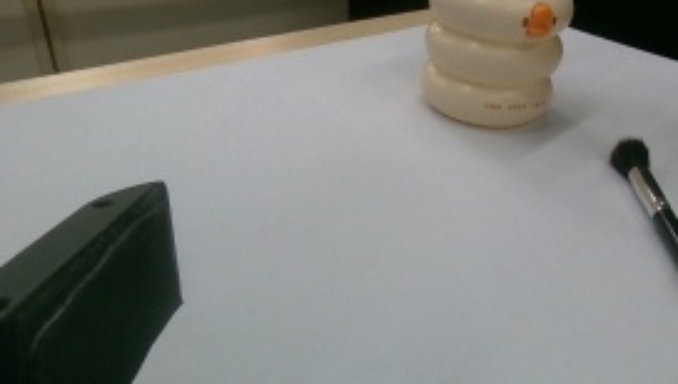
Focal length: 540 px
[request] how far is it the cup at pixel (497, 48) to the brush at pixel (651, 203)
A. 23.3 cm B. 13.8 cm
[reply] B
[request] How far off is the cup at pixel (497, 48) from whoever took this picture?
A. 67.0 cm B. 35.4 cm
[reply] B
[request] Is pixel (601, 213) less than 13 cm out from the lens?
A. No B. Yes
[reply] A
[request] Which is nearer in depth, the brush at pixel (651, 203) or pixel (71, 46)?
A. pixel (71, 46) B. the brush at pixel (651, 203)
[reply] B
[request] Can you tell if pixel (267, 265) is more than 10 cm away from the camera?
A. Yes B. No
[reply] A
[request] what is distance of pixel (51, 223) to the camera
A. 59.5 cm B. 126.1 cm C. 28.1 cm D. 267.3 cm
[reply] C
